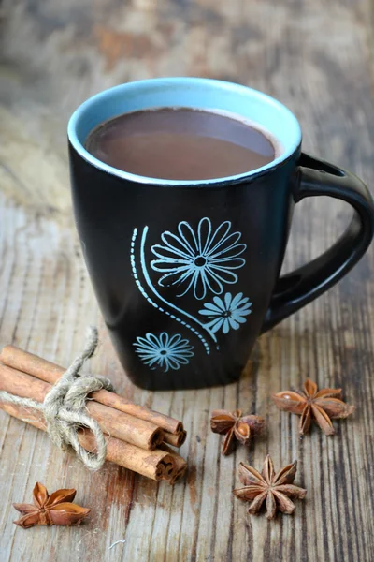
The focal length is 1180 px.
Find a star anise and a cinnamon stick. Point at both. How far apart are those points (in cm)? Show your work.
Star anise: pixel (314, 406), depth ~ 43.7 cm
Cinnamon stick: pixel (177, 464), depth ~ 41.2 cm
Offset across the image ~ 5.4 cm
Depth offset = 43.7 - 41.2 = 2.5 cm
Distance = sqrt(offset across the image**2 + depth offset**2) = sqrt(5.4**2 + 2.5**2) = 6.0 cm
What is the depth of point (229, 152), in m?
0.43
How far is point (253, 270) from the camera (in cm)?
41.4
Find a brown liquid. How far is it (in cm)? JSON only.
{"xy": [179, 145], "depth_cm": 42.8}
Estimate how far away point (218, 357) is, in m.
0.44
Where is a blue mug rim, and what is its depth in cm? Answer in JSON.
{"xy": [185, 84], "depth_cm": 44.3}
